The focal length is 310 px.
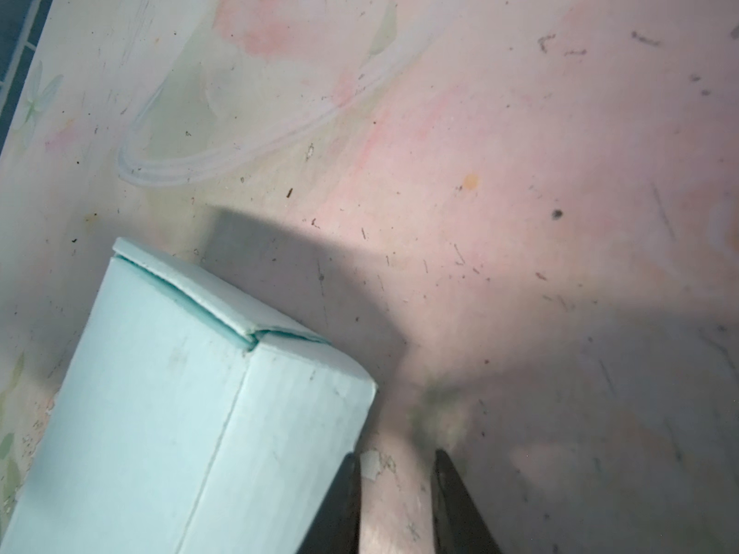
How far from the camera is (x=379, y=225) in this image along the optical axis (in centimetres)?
13.4

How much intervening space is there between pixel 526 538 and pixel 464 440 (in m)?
0.029

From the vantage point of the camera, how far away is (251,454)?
0.310ft

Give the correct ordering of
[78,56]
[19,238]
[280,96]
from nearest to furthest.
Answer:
[280,96]
[19,238]
[78,56]

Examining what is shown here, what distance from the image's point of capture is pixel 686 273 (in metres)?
0.082

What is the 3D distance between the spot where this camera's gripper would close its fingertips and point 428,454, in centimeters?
2.0

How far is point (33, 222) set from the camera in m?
0.325

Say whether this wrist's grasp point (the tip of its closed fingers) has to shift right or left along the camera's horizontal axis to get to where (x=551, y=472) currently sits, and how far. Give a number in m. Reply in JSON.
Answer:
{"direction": "right", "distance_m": 0.048}

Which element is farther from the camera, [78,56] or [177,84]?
[78,56]

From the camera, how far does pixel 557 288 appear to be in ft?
0.318

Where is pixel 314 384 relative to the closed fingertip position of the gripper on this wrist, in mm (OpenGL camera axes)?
(-22, 23, -5)

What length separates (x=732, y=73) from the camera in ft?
0.285

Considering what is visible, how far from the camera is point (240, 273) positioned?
0.170 meters

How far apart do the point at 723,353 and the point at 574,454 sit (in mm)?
46

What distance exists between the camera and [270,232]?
16.6cm

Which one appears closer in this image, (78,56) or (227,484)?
(227,484)

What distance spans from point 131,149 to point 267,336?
0.246m

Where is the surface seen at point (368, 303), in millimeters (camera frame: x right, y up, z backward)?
(0, -11, -129)

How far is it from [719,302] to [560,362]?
0.140 feet

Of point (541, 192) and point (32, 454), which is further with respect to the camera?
point (32, 454)

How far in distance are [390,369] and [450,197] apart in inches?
2.62

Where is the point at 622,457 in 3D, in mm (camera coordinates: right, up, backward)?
(70, -47, -80)

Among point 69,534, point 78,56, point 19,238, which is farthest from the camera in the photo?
point 78,56

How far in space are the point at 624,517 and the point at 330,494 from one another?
0.079 m

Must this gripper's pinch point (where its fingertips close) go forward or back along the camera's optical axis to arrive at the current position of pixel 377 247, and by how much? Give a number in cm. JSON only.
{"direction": "forward", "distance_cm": 4.1}

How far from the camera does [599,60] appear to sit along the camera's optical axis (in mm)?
105

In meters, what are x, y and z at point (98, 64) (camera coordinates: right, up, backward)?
(-0.258, 0.190, -0.328)
